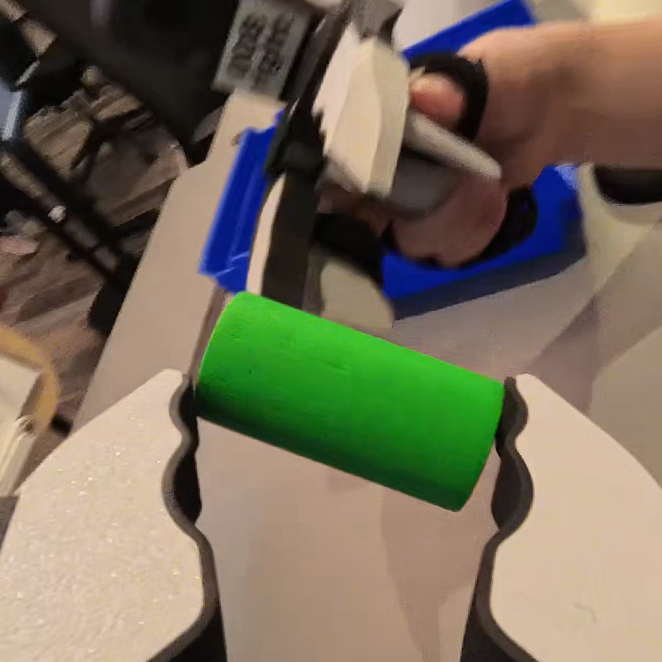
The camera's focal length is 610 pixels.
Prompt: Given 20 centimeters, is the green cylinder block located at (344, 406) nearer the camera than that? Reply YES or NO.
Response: YES.

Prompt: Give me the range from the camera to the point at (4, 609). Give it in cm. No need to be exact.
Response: Approx. 7 centimeters.

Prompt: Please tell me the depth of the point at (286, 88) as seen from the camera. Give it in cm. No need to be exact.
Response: Approx. 29 centimeters.

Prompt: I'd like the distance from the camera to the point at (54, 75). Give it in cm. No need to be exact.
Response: Approx. 297 centimeters.

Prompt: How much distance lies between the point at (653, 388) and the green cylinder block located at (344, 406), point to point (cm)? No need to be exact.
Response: Approx. 31 centimeters.

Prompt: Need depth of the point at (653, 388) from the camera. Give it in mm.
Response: Approx. 361 millimeters.

